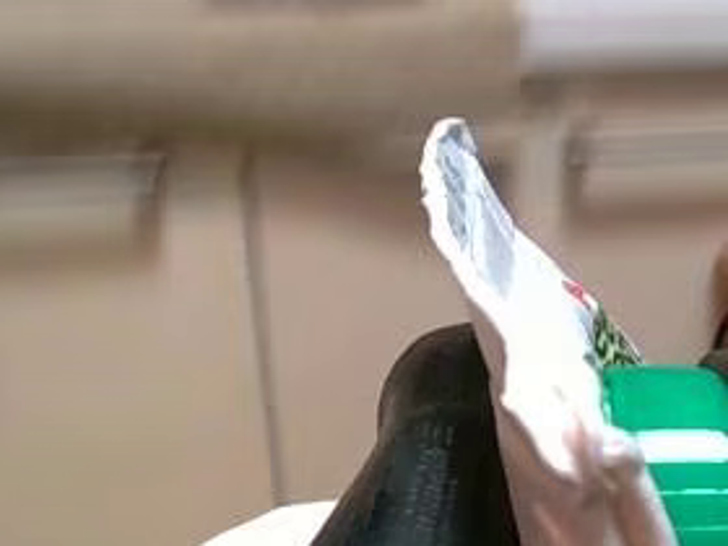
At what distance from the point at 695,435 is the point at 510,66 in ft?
1.715

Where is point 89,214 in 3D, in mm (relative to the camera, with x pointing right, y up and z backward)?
(-152, 32, -626)

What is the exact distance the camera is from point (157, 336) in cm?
66.8

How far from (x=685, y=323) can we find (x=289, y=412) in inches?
10.53

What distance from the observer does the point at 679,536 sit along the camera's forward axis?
0.066 metres

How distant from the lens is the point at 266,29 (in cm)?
56.7

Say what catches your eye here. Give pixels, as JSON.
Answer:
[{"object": "green-capped carton", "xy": [588, 513]}]

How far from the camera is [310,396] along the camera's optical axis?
2.284 feet

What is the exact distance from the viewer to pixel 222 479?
719 millimetres

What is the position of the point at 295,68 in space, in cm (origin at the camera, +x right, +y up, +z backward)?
(-3.6, 10.7, -57.2)

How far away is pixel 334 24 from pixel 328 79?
2.9cm

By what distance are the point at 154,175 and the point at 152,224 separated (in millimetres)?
32

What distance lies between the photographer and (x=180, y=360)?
67.7cm

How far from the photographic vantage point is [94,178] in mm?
612

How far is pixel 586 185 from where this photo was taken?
64.2cm
